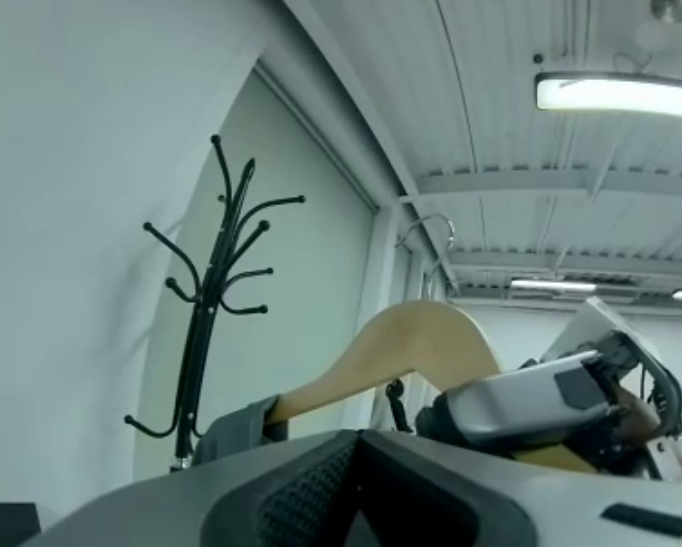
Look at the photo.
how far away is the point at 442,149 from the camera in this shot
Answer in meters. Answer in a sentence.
The camera is separated from the point at 442,149 by 2.04 m.
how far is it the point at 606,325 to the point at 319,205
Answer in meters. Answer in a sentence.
The vector from the point at 606,325 to the point at 319,205 has a length of 1.72 m.
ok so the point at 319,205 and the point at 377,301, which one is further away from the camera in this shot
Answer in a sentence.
In terms of distance to the camera, between the point at 319,205 and the point at 377,301 the larger belongs to the point at 377,301.
